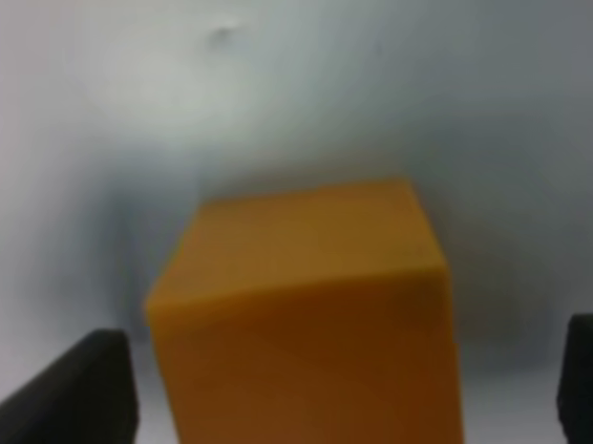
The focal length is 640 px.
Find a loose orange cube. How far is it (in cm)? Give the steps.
Location: (309, 308)
Opposite edges: (152, 335), (451, 309)
Span in the image = √((451 − 152)² + (335 − 309)²) = 300 px
Physical span ≈ 4.1 cm
Depth = focal length × physical span ÷ span in the image = 640 × 4.1 ÷ 300 = 8.7 cm
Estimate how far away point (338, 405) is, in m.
0.093
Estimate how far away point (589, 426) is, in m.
0.108
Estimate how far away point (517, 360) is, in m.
0.132
